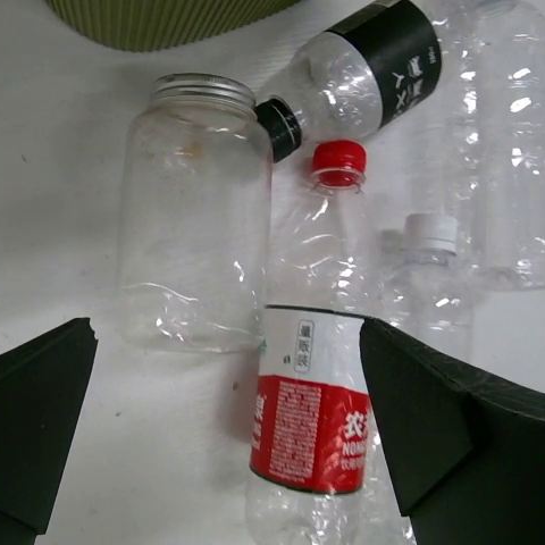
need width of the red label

58mm.

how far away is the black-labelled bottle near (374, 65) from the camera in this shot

223mm.

